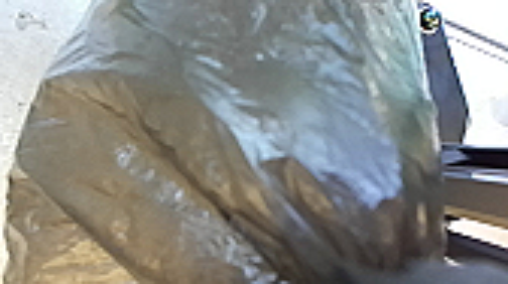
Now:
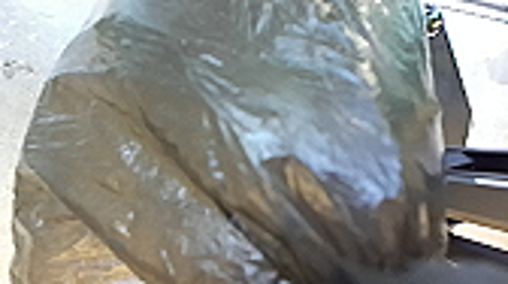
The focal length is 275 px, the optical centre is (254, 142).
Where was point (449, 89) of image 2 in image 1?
[445, 88]
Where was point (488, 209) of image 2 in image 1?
[486, 209]
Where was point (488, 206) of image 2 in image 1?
[486, 206]
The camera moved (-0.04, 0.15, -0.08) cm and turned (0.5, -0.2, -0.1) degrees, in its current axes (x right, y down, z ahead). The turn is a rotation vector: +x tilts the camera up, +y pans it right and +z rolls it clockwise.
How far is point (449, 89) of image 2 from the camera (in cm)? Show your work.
Same point in image 1: (445, 88)
Lens distortion: small
Without the rotation = (445, 88) rotated by (-0.5, 0.2, 0.1) degrees = (446, 91)
Parallax in x = 446 − 449 = -3 px, too small to triangulate
Estimated depth ≈ 55.4 cm
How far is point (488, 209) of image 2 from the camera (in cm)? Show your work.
Same point in image 1: (486, 209)
Lens distortion: small
Without the rotation = (486, 209) rotated by (-0.5, 0.2, 0.1) degrees = (488, 212)
Parallax in y = 212 − 209 = 3 px, too small to triangulate
Estimated depth ≈ 19.9 cm
